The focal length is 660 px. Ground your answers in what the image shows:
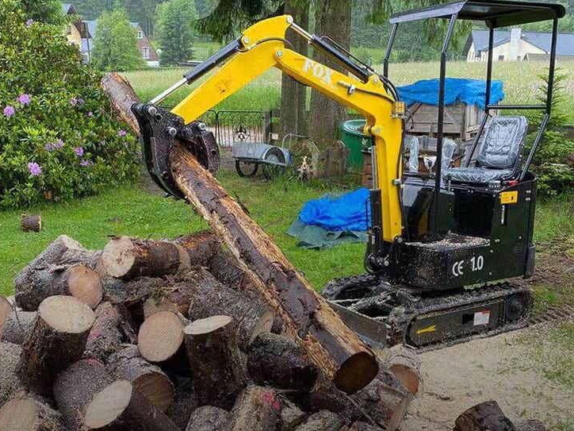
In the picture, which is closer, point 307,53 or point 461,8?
point 461,8

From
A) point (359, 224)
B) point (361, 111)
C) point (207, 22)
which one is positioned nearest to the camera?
point (361, 111)

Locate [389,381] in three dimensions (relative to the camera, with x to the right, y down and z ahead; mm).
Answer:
(655, 1057, 4215)

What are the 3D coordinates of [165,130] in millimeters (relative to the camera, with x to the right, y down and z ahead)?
(-819, -571, 4430)

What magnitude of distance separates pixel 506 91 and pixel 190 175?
18.5 m

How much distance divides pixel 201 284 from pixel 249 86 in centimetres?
2239

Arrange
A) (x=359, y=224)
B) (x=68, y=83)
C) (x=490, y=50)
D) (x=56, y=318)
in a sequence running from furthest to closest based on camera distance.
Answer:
1. (x=68, y=83)
2. (x=359, y=224)
3. (x=490, y=50)
4. (x=56, y=318)

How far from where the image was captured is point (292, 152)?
41.4 feet

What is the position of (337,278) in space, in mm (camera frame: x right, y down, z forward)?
(504, 635, 6607)

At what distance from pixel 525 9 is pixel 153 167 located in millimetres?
3711

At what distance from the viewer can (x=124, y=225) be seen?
31.4 feet

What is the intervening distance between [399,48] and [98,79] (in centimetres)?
572

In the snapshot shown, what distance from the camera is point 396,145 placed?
18.9 feet

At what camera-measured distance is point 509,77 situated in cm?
2511

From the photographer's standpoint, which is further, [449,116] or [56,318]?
[449,116]

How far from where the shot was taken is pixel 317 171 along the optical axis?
11971 mm

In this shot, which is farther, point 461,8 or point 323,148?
point 323,148

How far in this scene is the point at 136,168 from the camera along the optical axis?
1214 cm

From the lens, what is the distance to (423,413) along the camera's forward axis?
4.82m

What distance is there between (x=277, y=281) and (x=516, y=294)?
11.7ft

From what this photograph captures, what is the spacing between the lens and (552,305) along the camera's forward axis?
6.97 meters

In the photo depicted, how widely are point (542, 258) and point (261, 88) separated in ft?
61.1

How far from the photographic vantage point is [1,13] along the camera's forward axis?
1159 cm
